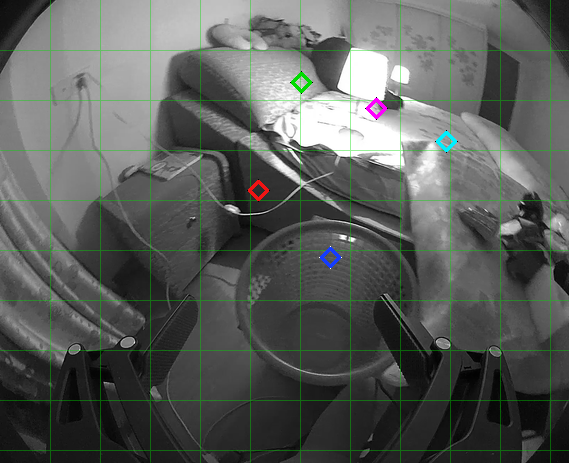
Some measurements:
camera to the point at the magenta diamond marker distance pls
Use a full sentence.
Looking through the camera, the point at the magenta diamond marker is about 100.1 centimeters away.
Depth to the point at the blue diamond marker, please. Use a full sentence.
Relative to the camera, the point at the blue diamond marker sits at a depth of 32.2 centimeters.
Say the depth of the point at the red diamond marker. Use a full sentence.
In this image, the depth of the point at the red diamond marker is roughly 85.8 centimeters.
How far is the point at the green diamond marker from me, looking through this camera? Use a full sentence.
The range from the camera to the point at the green diamond marker is 98.5 centimeters.
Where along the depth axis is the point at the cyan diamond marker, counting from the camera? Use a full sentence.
From where the picture was taken, the point at the cyan diamond marker is about 79.7 centimeters away.
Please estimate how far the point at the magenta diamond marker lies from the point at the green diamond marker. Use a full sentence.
The real-world distance between the point at the magenta diamond marker and the point at the green diamond marker is approximately 43.9 centimeters.
